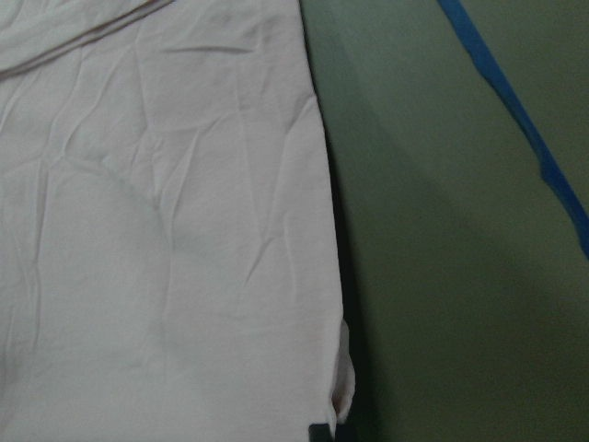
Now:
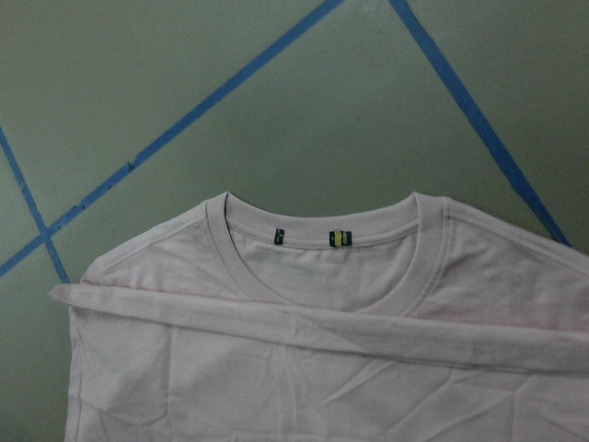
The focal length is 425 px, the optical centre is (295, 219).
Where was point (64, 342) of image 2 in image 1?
out of view
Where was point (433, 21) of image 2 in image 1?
out of view
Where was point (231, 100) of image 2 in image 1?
out of view
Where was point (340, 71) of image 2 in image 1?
out of view
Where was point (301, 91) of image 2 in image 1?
out of view
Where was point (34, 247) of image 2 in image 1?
out of view
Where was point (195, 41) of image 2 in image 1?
out of view
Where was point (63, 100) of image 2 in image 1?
out of view
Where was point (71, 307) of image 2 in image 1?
out of view
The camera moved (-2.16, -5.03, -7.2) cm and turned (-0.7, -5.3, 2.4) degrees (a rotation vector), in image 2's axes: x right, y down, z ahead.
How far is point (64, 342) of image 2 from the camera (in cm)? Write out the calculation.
Same point in image 1: out of view, so can't triangulate
Estimated depth ≈ 41.7 cm
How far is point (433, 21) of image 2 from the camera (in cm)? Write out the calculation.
Same point in image 1: out of view, so can't triangulate
Estimated depth ≈ 29.9 cm
